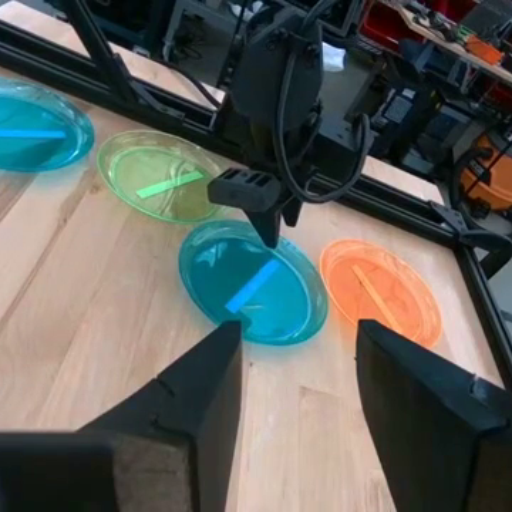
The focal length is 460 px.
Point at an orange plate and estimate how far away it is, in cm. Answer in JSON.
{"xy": [379, 290], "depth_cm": 53.1}
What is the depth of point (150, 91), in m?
0.591
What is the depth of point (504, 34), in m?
3.502
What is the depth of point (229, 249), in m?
0.474
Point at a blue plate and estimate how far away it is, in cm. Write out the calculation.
Pixel: (252, 283)
Opposite edges: (183, 247), (325, 318)
Apparent span = sqrt((325 - 183)^2 + (318 - 247)^2) = 159 px
Physical span ≈ 15.6 cm
Depth = focal length * physical span / apparent span = 460 * 15.6 / 159 = 45.1 cm
